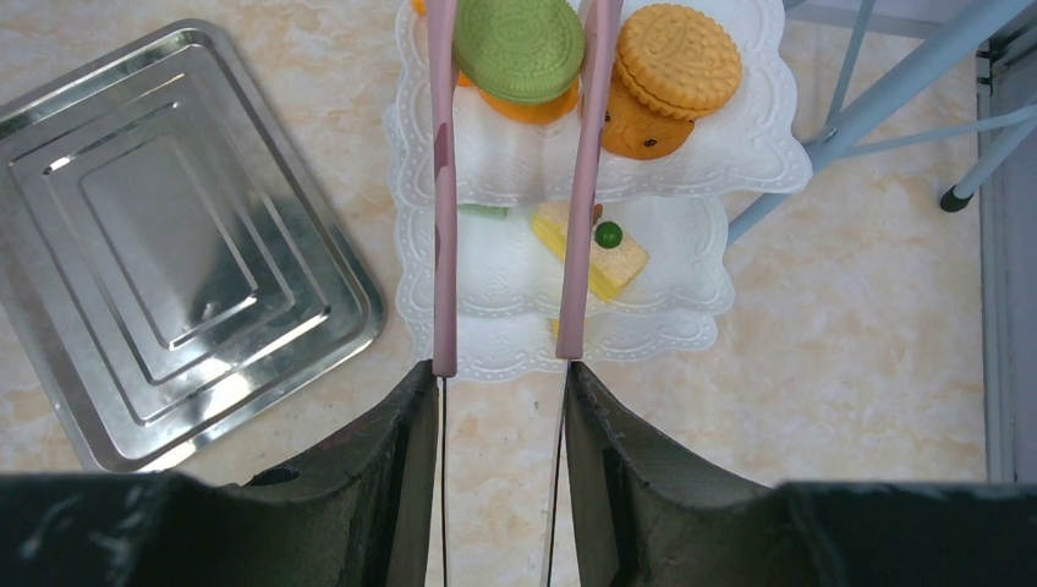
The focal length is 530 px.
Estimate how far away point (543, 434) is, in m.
0.43
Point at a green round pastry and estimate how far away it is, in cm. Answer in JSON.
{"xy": [516, 36], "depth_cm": 15.2}
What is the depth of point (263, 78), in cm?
47.7
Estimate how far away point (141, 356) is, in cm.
42.7
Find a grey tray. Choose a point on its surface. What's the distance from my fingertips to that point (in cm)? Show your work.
Where the fingertips would meet: at (504, 370), depth ≈ 14.9 cm
Grey tray: at (188, 294), depth ≈ 43.8 cm
Ahead = object depth − fingertip depth = 43.8 − 14.9 = 28.9 cm
Right of the fingertips ≈ -27.2 cm
Down from the fingertips ≈ -2.3 cm
Straight-line distance = √(ahead² + right² + down²) = √(28.9² + (-27.2)² + (-2.3)²) = 39.8 cm
